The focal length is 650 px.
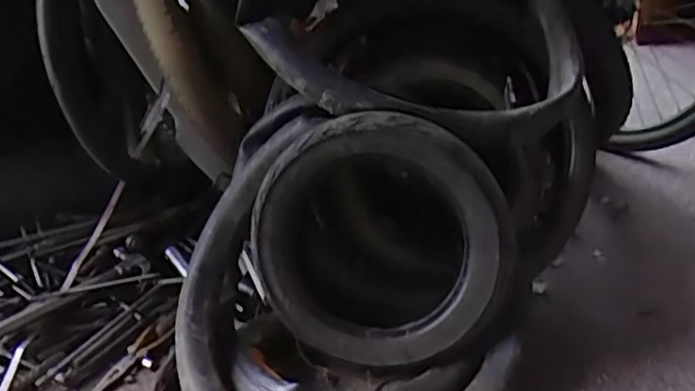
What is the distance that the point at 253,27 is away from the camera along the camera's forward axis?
3.398 feet

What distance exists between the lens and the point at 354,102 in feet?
3.141

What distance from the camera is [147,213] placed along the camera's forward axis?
1387mm

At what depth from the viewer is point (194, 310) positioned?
3.118 ft

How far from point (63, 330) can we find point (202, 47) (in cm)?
56.2

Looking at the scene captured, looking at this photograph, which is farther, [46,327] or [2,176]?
[2,176]

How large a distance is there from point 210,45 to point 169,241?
408 millimetres

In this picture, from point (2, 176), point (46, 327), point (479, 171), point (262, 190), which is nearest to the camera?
point (479, 171)

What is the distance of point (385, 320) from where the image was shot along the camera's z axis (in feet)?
3.679

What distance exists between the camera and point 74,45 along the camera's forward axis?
1204mm

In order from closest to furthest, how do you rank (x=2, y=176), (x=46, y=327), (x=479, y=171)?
(x=479, y=171)
(x=46, y=327)
(x=2, y=176)

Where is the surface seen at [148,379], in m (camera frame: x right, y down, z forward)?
(-0.319, 0.294, 1.032)

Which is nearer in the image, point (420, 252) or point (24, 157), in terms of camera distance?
point (420, 252)

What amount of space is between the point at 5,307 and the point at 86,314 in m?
0.148

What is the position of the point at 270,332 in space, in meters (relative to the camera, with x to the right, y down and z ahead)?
(-0.128, 0.229, 1.081)

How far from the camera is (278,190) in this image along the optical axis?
1023 millimetres

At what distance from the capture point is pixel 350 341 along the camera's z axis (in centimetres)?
97.8

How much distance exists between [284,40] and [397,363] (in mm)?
516

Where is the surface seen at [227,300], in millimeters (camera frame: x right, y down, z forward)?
(-193, 168, 1039)

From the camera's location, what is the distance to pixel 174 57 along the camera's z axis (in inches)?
43.18

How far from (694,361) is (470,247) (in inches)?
16.07

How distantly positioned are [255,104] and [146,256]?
0.375 meters

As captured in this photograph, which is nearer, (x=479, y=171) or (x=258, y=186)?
(x=479, y=171)
